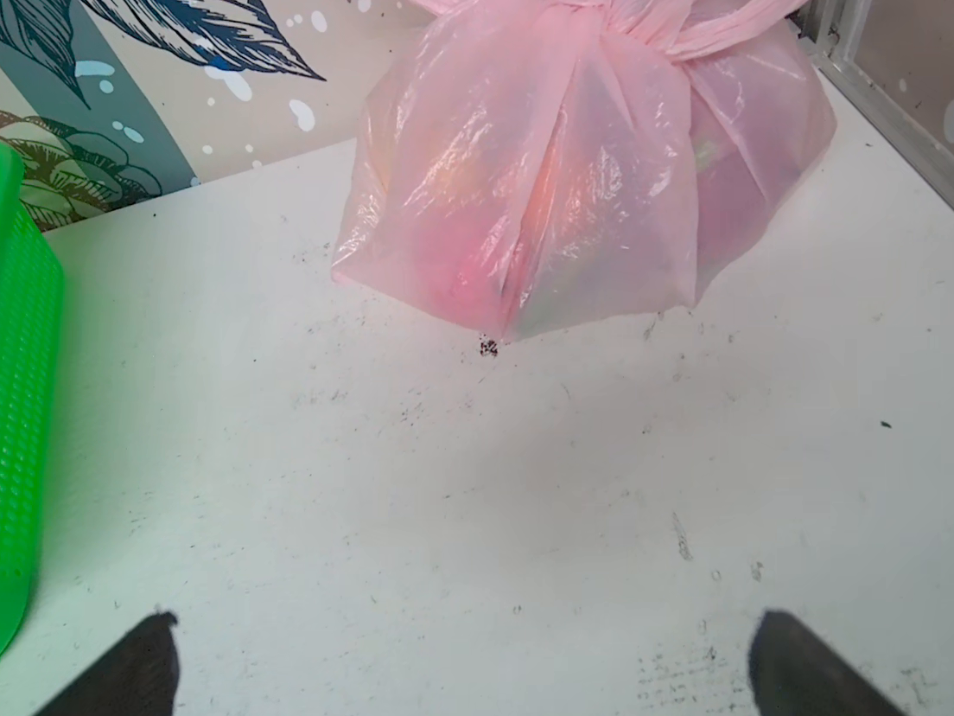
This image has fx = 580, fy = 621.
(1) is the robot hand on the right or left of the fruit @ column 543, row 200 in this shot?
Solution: left
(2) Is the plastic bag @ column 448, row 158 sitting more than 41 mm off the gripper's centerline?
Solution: no
